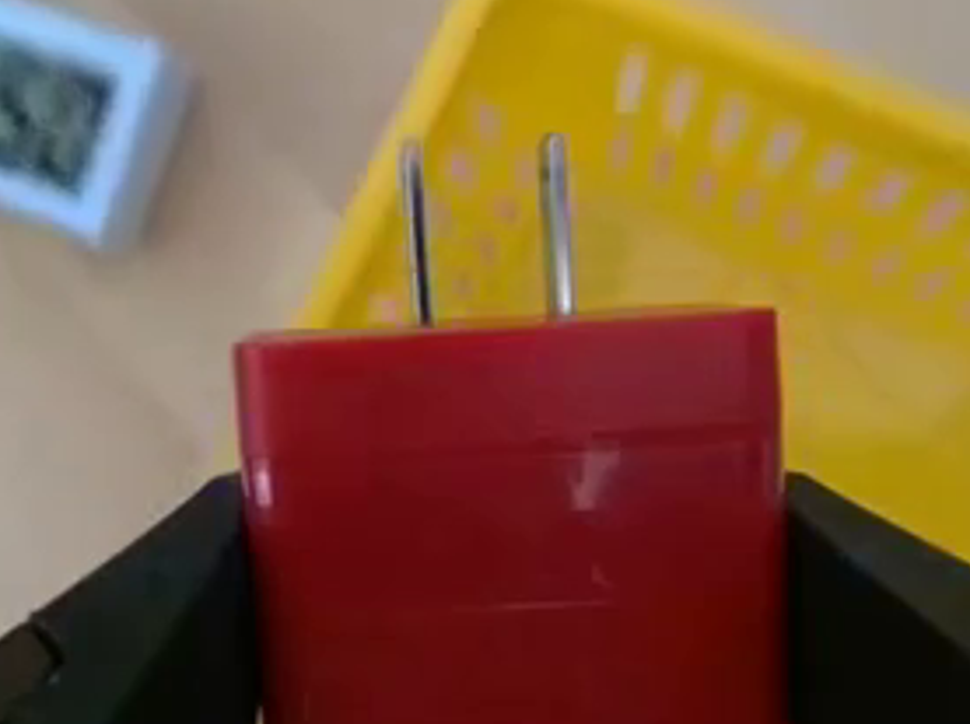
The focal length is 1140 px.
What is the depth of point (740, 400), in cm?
9.2
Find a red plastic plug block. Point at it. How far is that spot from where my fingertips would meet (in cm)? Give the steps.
Where the fingertips would meet: pixel (528, 528), depth ≈ 10.9 cm
Red plastic plug block: pixel (513, 477), depth ≈ 9.2 cm
Ahead = object depth - fingertip depth = 9.2 - 10.9 = -1.7 cm
Right of the fingertips ≈ -0.3 cm
Down from the fingertips ≈ -0.7 cm
Straight-line distance = √(ahead² + right² + down²) = √((-1.7)² + (-0.3)² + (-0.7)²) = 1.9 cm
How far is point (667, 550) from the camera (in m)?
0.092
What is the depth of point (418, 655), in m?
0.092
